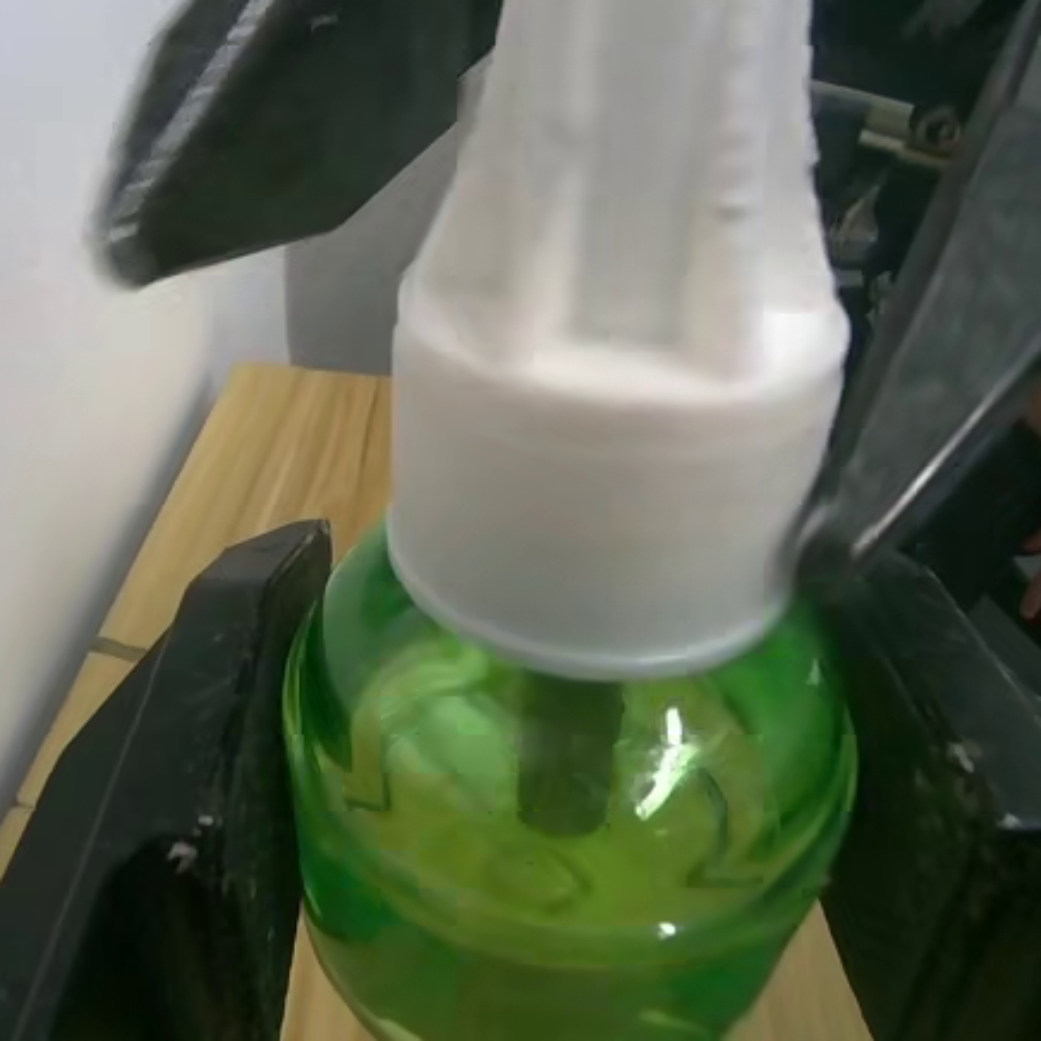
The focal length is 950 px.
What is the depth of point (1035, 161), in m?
0.062
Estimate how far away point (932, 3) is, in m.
0.101
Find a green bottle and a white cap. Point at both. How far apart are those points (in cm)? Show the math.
Green bottle: at (587, 429), depth ≈ 5.2 cm
White cap: at (618, 345), depth ≈ 5.3 cm
Gap in the image plane ≈ 0.5 cm
Depth gap = 5.3 - 5.2 = 0.1 cm
Straight-line distance = √(gap in the image plane² + depth gap²) = √(0.5² + 0.1²) = 0.5 cm
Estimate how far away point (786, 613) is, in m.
0.063
